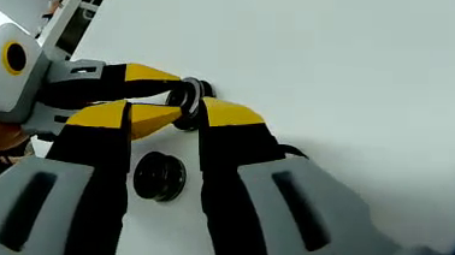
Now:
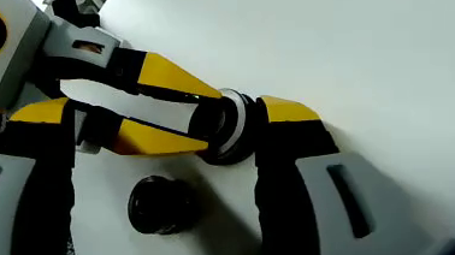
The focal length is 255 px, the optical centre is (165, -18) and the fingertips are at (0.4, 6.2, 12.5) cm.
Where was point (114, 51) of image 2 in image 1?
[104, 68]
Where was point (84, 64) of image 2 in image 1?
[84, 80]
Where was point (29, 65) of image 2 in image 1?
[38, 88]
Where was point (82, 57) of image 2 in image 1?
[81, 77]
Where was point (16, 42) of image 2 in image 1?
[31, 67]
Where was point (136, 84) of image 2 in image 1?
[124, 83]
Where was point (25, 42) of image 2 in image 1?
[36, 69]
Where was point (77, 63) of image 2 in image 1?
[78, 81]
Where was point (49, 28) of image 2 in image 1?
[50, 64]
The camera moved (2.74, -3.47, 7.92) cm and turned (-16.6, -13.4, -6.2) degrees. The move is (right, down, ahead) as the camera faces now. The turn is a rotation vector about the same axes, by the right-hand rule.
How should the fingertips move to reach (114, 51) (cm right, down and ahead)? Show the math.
Match in image 1: (104, 68)
Lens distortion: small
Corrected for the turn = (104, 68) rotated by (16.6, 13.4, 6.2) degrees = (162, -14)
Disparity in y = -14 - 51 = -65 px
Pixels from centre = -14 - (-18) = 4 px
Depth = (focal length · move down - pixels from centre · move ahead) / disparity = (255 · (-3.47) - 4 · 7.92) / (-65) = (-884.85 - 31.68) / (-65) = -916.53 / (-65) = 14.1 cm
Right of the camera ≈ -2.9 cm
Down from the camera ≈ 4.0 cm
From the fingertips = (right, down, depth) - fingertips = (-2.9, 4.0, 14.1) - (0.4, 6.2, 12.5) = (-3.3, -2.2, 1.6) cm
Would the fingertips close on that exact spot? no
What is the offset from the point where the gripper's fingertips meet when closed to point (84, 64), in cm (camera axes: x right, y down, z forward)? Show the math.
Match in image 1: (84, 80)
Lens distortion: large, but it mostly cancels out here
Corrected for the turn = (84, 80) rotated by (16.6, 13.4, 6.2) degrees = (144, -6)
Disparity in y = -6 - 64 = -70 px
Pixels from centre = -6 - (-18) = 12 px
Depth = (focal length · move down - pixels from centre · move ahead) / disparity = (255 · (-3.47) - 12 · 7.92) / (-70) = (-884.85 - 95.04) / (-70) = -979.89 / (-70) = 14.0 cm
Right of the camera ≈ -4.7 cm
Down from the camera ≈ 4.8 cm
From the fingertips = (right, down, depth) - fingertips = (-4.7, 4.8, 14.0) - (0.4, 6.2, 12.5) = (-5.1, -1.4, 1.5) cm
Would the fingertips close on that exact spot? no
